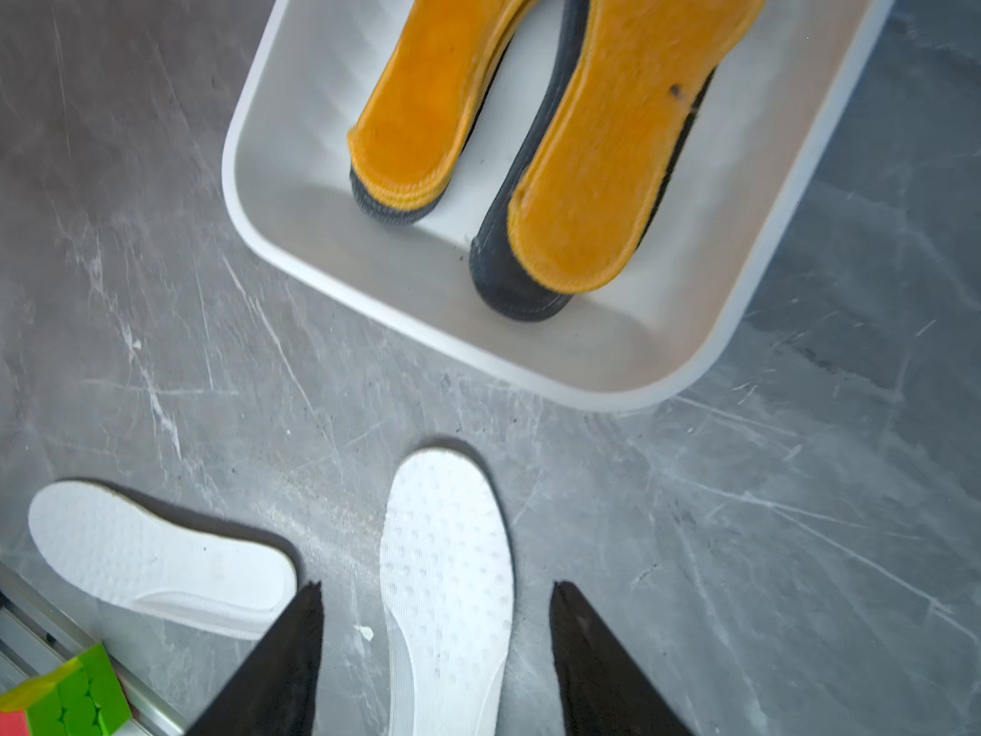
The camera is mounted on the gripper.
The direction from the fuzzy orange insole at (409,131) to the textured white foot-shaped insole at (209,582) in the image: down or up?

down

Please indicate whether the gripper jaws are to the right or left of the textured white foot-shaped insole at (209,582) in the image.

right

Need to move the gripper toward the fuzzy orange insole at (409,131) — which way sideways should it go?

left

